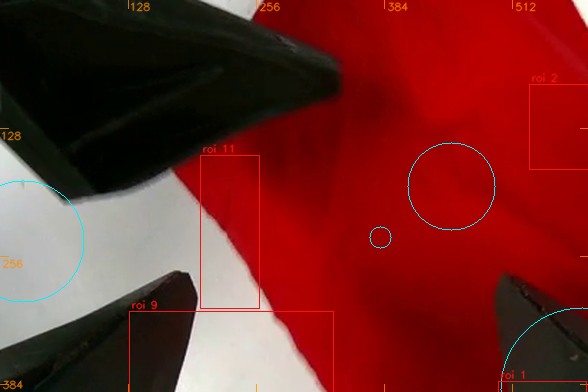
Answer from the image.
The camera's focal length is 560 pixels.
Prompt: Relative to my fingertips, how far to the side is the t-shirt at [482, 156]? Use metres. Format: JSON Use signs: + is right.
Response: {"right_m": 0.051}

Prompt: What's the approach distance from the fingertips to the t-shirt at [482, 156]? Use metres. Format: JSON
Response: {"answer_m": 0.079}

